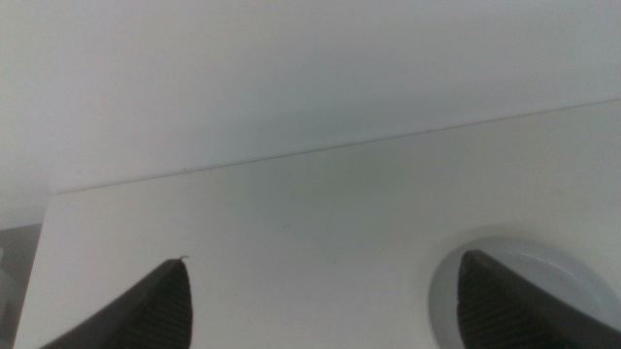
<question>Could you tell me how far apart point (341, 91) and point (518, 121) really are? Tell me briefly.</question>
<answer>Measured in 3D, the distance from point (341, 91) to point (518, 121) is 286 millimetres.</answer>
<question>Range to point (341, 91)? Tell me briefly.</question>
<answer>The distance between the lens and point (341, 91) is 539 millimetres.</answer>
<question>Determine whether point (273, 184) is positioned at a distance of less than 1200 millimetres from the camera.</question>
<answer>yes</answer>
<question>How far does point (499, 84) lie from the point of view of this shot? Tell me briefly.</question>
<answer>Along the camera's viewing axis, point (499, 84) is 589 millimetres out.</answer>
